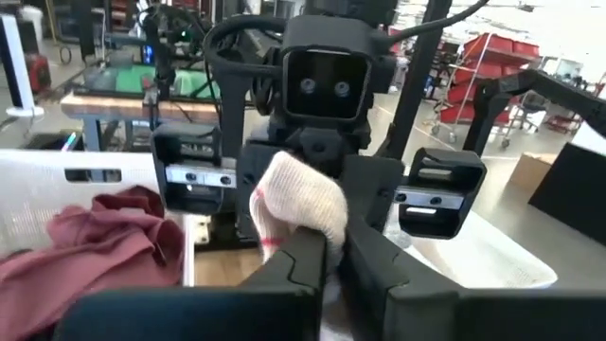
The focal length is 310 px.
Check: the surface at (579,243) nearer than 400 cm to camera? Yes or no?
yes
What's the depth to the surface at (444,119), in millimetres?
5133 mm
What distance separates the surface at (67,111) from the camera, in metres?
1.316 m
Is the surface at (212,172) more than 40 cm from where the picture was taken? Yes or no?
no
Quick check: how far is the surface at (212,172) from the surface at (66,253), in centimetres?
29.5 cm
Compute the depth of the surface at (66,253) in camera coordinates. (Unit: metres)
0.349 m
